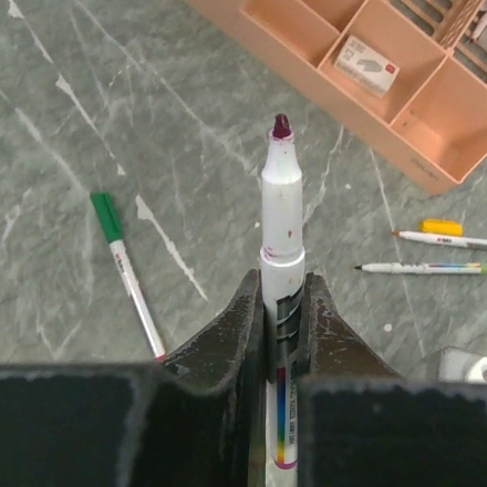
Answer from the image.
Could a parallel gripper set to 0.08m close around the small white box at (363, 63)? (yes/no)
Yes.
Tell me how far into the scene the small white box at (363, 63) sits, measured from the camera. (Unit: m)
Roughly 0.42m.
The small white box at (363, 63) length, in m?
About 0.05m.
I'd like to know which is nearer the camera: the yellow marker at (448, 227) or the white pen at (282, 177).
The white pen, it seems.
